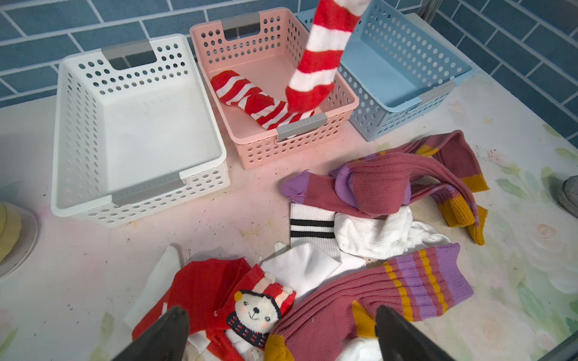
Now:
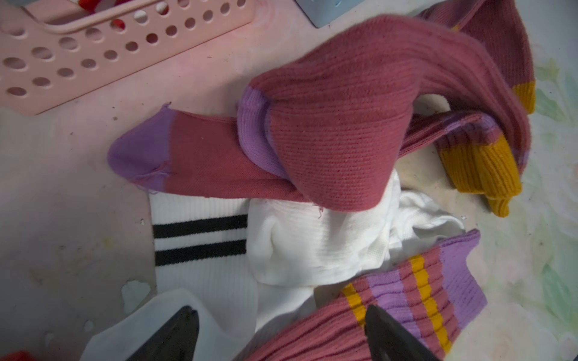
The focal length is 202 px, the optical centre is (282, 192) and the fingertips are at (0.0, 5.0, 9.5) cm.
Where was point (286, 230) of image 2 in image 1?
[354, 228]
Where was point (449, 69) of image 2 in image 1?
[425, 166]
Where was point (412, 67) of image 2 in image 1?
[406, 166]
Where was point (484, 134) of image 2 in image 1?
[450, 193]
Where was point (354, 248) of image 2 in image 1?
[388, 240]
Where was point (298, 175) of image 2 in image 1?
[363, 200]
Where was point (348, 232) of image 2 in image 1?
[385, 232]
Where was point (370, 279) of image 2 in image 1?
[397, 258]
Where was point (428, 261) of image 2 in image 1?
[429, 253]
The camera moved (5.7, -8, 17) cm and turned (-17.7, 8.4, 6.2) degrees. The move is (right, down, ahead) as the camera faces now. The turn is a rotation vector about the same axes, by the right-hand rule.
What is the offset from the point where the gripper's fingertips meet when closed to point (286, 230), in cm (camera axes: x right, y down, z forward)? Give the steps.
Match in image 1: (354, 228)
Lens distortion: small
With the camera's turn undone = (354, 228) rotated by (17.7, -8.4, -6.2) degrees = (322, 159)
Parallax in y = 159 - 230 = -71 px
Pixels from centre = 159 - 192 = -33 px
Depth = (focal length * move down - pixels from centre * move ahead) / parallax = (202 * (-8) - (-33) * 17) / (-71) = (-1616 - (-561)) / (-71) = -1055 / (-71) = 14.9 cm
Right of the camera: about 0.3 cm
Down from the camera: about 2.6 cm
From the fingertips = (right, down, depth) - fingertips = (0.3, 2.6, 14.9) - (0.0, 5.0, 9.5) = (0.3, -2.4, 5.4) cm
Would the fingertips close on that exact spot? no
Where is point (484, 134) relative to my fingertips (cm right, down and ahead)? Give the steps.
Match in image 1: (450, 193)
Lens distortion: small
With the camera's turn undone = (450, 193) rotated by (17.7, -8.4, -6.2) degrees = (409, 116)
Parallax in x = 409 - 484 = -75 px
Pixels from centre = 409 - 282 = 127 px
Depth = (focal length * move right - pixels from centre * move ahead) / parallax = (202 * 5.7 - 127 * 17) / (-75) = (1151.4 - 2159) / (-75) = -1007.6 / (-75) = 13.4 cm
Right of the camera: about 13.4 cm
Down from the camera: about -3.7 cm
From the fingertips = (right, down, depth) - fingertips = (13.4, -3.7, 13.4) - (0.0, 5.0, 9.5) = (13.4, -8.7, 3.9) cm
Would the fingertips close on that exact spot? no
